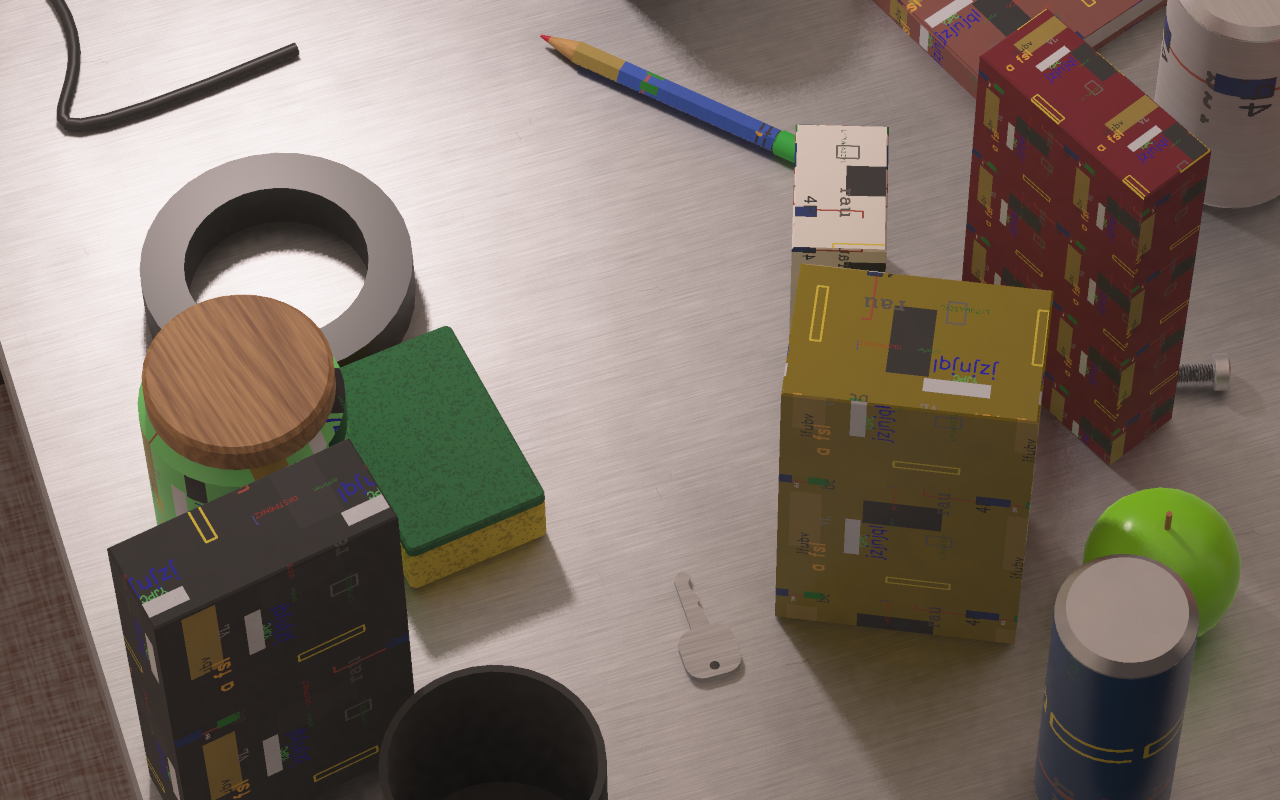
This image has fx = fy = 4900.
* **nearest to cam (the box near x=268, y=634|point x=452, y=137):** The box near x=268, y=634.
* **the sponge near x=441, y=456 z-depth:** 1.95 meters.
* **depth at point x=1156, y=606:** 1.79 meters.
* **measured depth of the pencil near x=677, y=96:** 2.08 meters.
